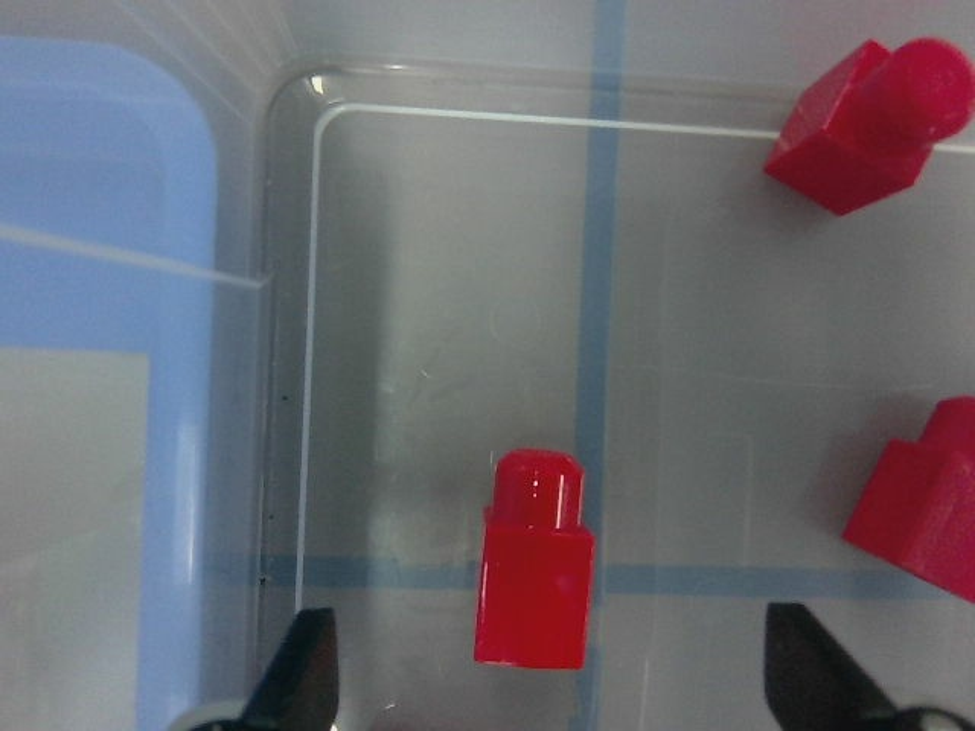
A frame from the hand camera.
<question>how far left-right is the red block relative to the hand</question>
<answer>Left by 1 mm</answer>
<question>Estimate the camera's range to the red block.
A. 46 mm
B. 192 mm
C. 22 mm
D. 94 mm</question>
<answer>B</answer>
